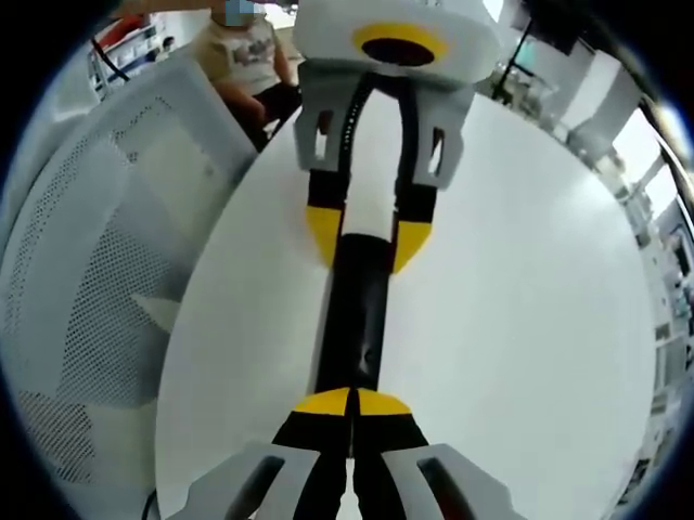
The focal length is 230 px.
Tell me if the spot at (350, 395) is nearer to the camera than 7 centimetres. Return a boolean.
False
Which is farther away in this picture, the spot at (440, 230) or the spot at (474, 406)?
The spot at (440, 230) is deeper.
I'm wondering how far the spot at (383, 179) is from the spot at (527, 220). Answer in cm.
I'd say 18 centimetres.
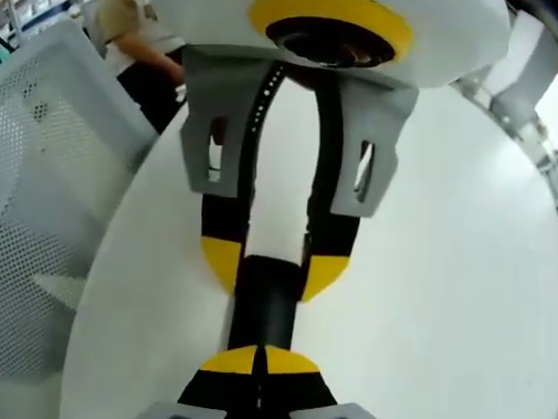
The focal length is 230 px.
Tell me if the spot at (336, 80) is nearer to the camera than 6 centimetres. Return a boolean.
False
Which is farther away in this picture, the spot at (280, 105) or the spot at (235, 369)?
The spot at (280, 105) is deeper.
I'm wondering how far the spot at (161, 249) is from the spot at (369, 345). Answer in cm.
I'd say 17 centimetres.
